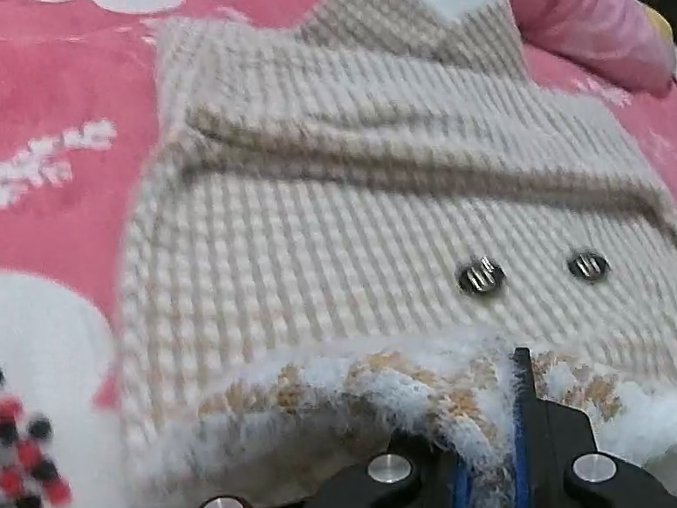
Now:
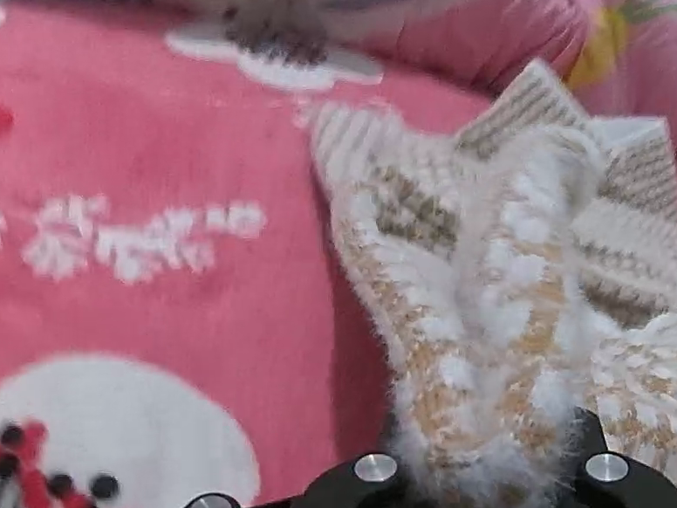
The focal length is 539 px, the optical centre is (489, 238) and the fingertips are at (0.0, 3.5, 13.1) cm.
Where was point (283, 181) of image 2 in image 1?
[132, 94]
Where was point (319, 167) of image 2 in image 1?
[165, 76]
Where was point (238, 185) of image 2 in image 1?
[91, 106]
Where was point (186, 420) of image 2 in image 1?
[53, 310]
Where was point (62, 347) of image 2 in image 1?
out of view
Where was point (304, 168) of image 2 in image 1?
[151, 80]
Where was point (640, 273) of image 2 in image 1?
[485, 137]
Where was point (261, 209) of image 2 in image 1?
[111, 122]
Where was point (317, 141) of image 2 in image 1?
[164, 55]
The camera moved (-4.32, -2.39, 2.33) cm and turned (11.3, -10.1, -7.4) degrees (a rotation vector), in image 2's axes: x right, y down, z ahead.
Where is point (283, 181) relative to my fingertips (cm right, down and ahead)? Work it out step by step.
Same point in image 1: (132, 94)
Lens distortion: too large to triangulate
Depth by eye ≈ 32.9 cm
Right of the camera ≈ -13.3 cm
Down from the camera ≈ -3.7 cm
From the fingertips = (right, down, depth) - fingertips = (-13.3, -3.7, 32.9) - (0.0, 3.5, 13.1) = (-13.3, -7.2, 19.8) cm
Between the fingers? no
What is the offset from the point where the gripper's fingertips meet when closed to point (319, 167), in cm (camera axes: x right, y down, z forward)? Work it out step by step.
Same point in image 1: (165, 76)
Lens distortion: too large to triangulate
Depth by eye ≈ 32.3 cm
Right of the camera ≈ -10.6 cm
Down from the camera ≈ -4.5 cm
From the fingertips = (right, down, depth) - fingertips = (-10.6, -4.5, 32.3) - (0.0, 3.5, 13.1) = (-10.6, -8.0, 19.2) cm
Between the fingers? no
